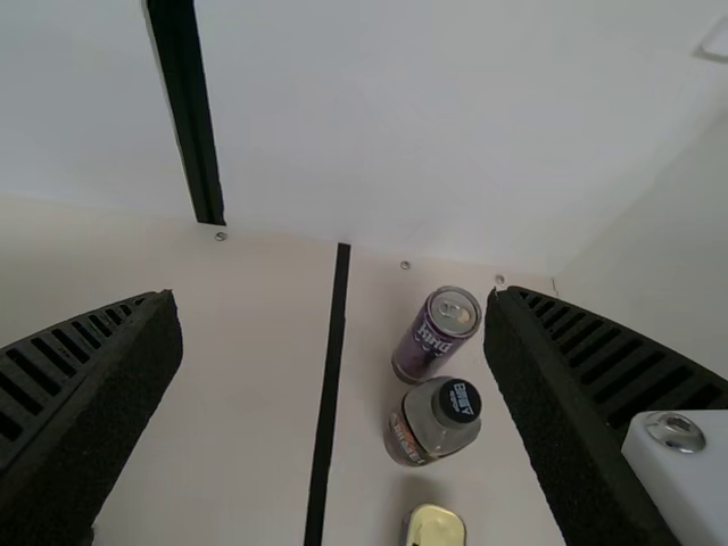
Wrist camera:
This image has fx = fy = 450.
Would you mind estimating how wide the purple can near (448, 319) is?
That'd be about 49mm.
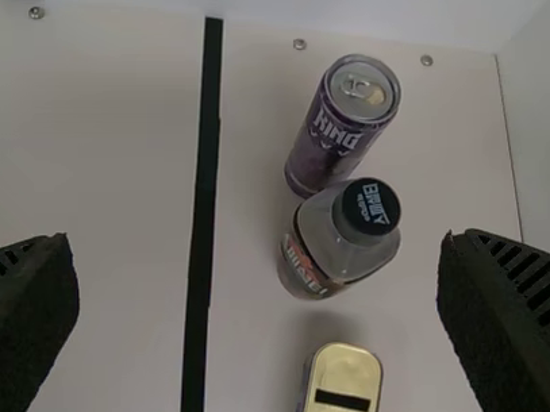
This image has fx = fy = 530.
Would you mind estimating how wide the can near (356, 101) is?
That'd be about 52mm.
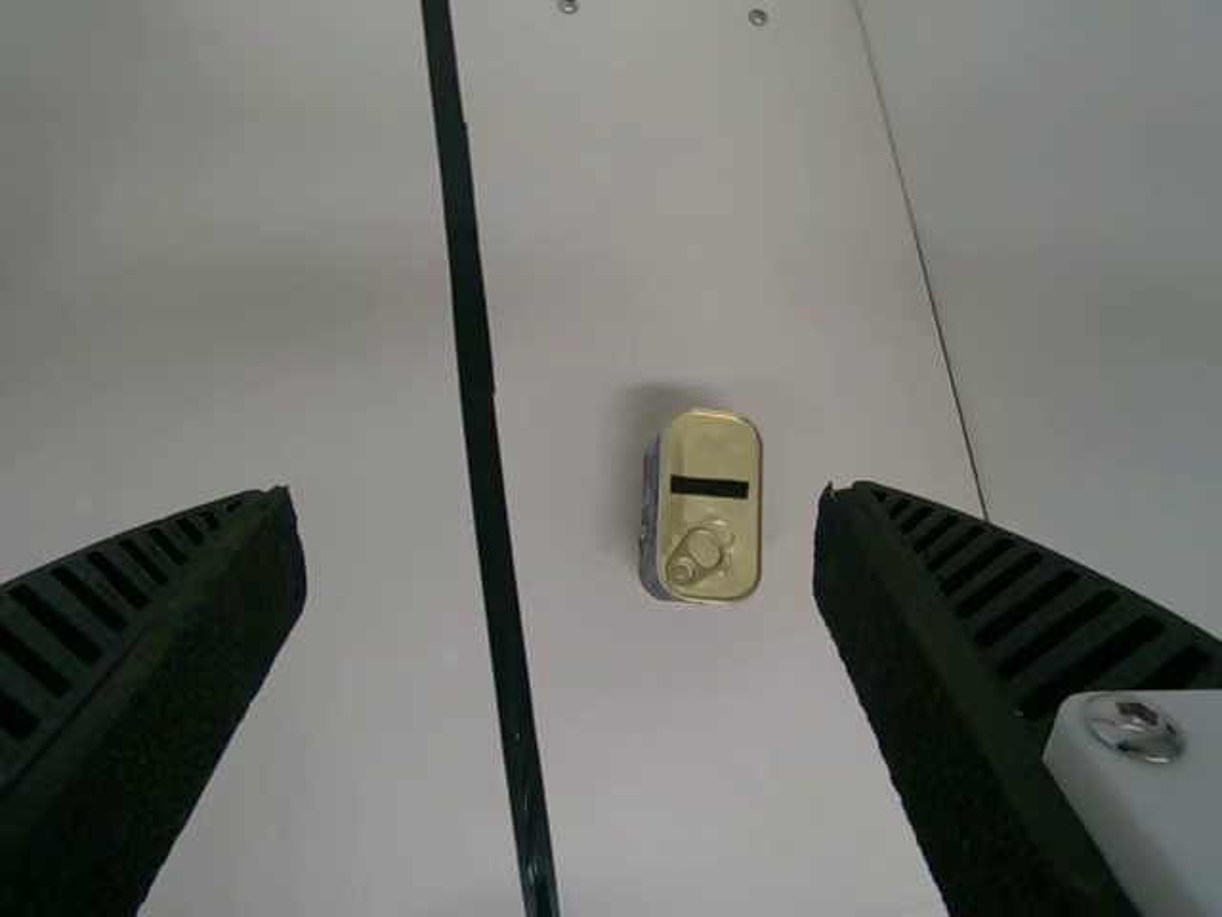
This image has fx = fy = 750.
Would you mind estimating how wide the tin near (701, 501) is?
That'd be about 62mm.
